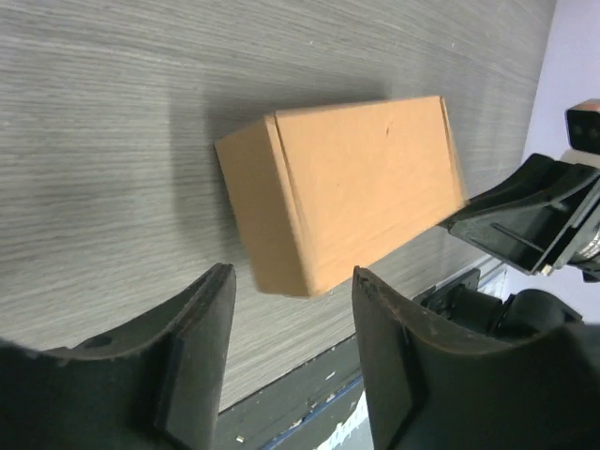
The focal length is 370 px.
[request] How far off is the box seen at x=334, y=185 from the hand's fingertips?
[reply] 6.8 centimetres in a straight line.
